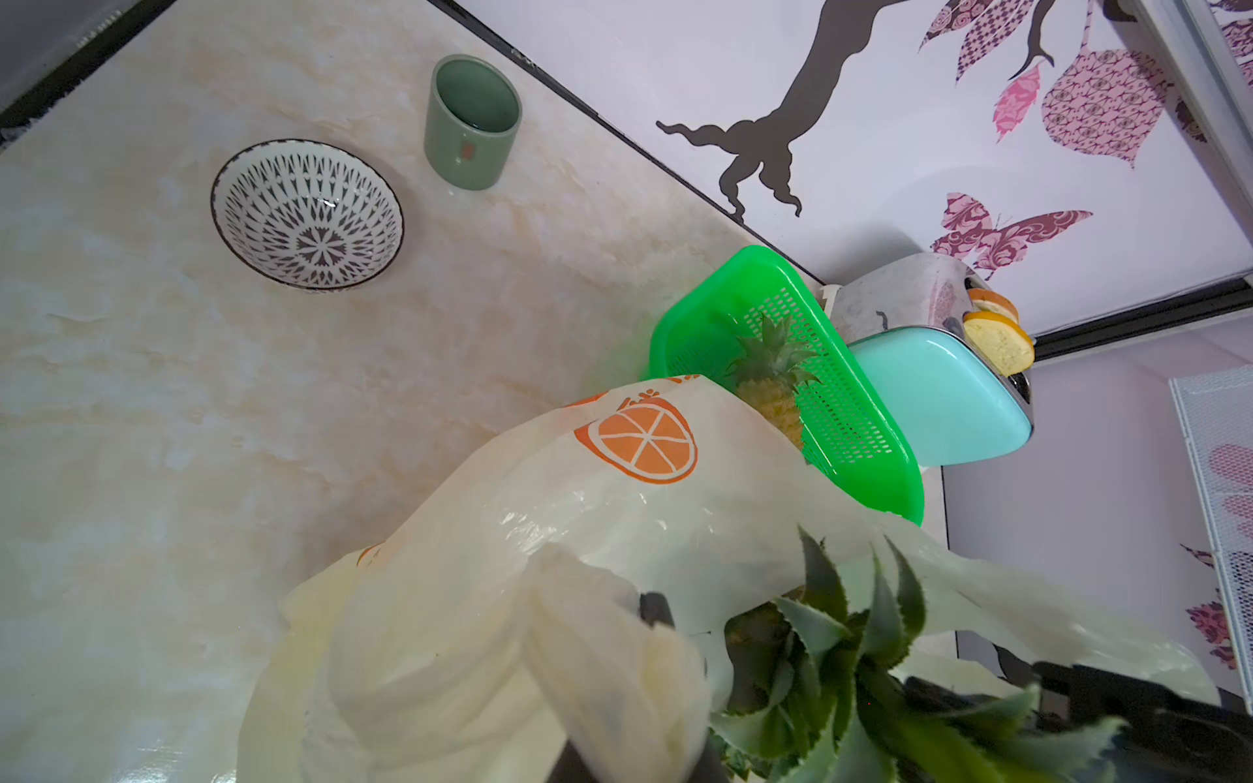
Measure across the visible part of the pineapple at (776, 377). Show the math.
True span ≈ 8.1 cm
Opposite edges: (732, 367), (801, 384)
Apparent span = √((801 - 732)² + (384 - 367)²) = 71 px
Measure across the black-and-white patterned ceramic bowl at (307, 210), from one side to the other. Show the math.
True span ≈ 10.5 cm
Opposite edges: (284, 283), (330, 146)
Apparent span = √((330 - 284)² + (283 - 146)²) = 145 px
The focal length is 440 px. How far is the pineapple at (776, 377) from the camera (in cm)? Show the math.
Depth = focal length × true span / apparent span = 440 × 8.1 / 71 = 50.2 cm
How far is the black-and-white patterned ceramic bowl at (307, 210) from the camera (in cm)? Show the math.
Depth = focal length × true span / apparent span = 440 × 10.5 / 145 = 31.9 cm
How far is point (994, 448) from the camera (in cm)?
58.0
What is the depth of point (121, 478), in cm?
27.6
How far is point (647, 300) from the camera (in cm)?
53.3
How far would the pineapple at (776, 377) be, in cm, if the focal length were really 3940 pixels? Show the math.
Depth = focal length × true span / apparent span = 3940 × 8.1 / 71 = 449.5 cm
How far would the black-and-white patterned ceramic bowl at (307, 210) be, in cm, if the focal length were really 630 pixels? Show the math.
Depth = focal length × true span / apparent span = 630 × 10.5 / 145 = 45.6 cm
